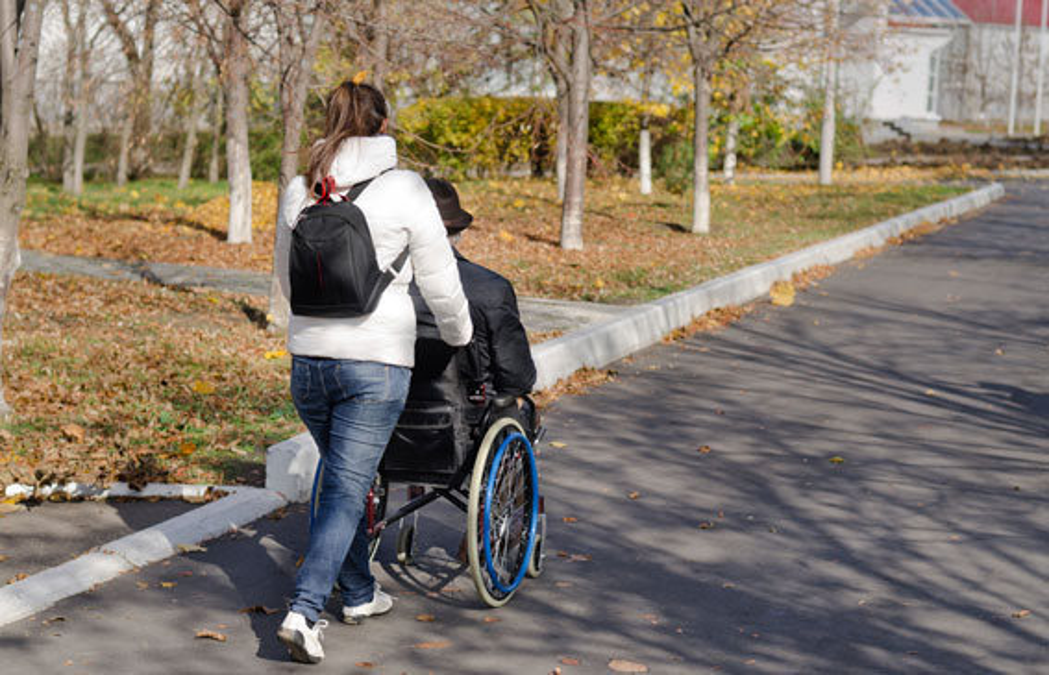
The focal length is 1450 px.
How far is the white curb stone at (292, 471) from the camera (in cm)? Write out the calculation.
Opposite edges: (299, 433), (298, 503)
Actual size ≈ 33.3 cm
Size in pixels = √((299 − 298)² + (503 − 433)²) = 70 px
Depth = focal length × actual size / size in pixels = 1450 × 33.3 / 70 = 689.8 cm
